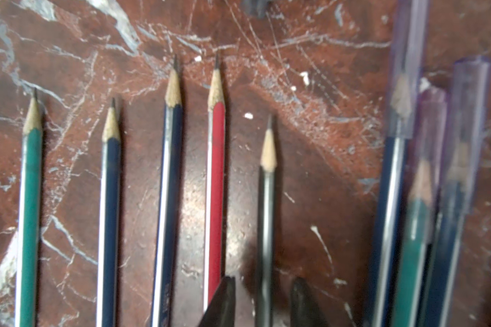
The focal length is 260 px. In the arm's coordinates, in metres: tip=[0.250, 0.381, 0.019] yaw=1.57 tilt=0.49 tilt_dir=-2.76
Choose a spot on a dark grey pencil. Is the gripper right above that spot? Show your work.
Dark grey pencil: pixel (265, 219)
Going straight down, the gripper lands at: (266, 279)
Gap right in the picture: about 0.000 m
Gap up in the picture: about 0.023 m
Picture right, in the arm's axes = (cos(yaw), sin(yaw)) = (cos(1.57), sin(1.57)) = (0.001, 1.000)
Picture up, in the arm's axes = (-sin(yaw), cos(yaw)) = (-1.000, 0.001)
Move = gap right * picture right + gap up * picture up = 0.000 * (0.001, 1.000) + 0.023 * (-1.000, 0.001) = (-0.023, 0.000) m
Target = tip + move = (0.250, 0.381) + (-0.023, 0.000) = (0.227, 0.381) m
Length of the move = sqrt((-0.023)^2 + 0.000^2) = 0.023 m
Lined up (within 0.02 m)? 0.023 >= 0.02, so no
